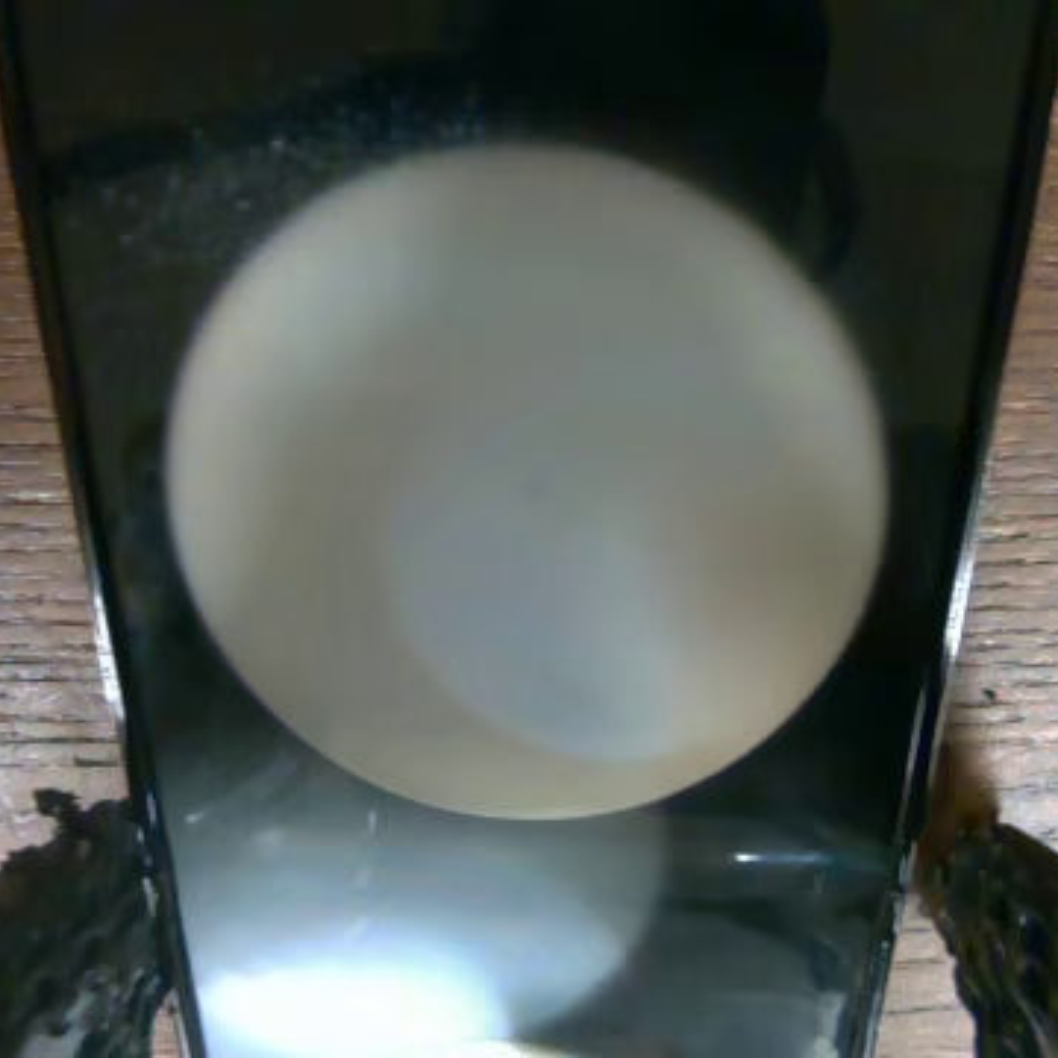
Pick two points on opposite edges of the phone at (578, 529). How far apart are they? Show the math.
Real size ≈ 7.6 cm
Edges: (83, 529), (968, 529)
Apparent size = 968 − 83 = 885 px
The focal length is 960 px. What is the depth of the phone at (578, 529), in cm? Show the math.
Depth = focal length × real size ÷ apparent size = 960 × 7.6 ÷ 885 = 8.2 cm
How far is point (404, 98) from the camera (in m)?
0.067
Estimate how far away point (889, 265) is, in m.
0.072
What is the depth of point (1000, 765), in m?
0.092
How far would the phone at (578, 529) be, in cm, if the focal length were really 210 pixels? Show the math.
Depth = focal length × real size ÷ apparent size = 210 × 7.6 ÷ 885 = 1.8 cm
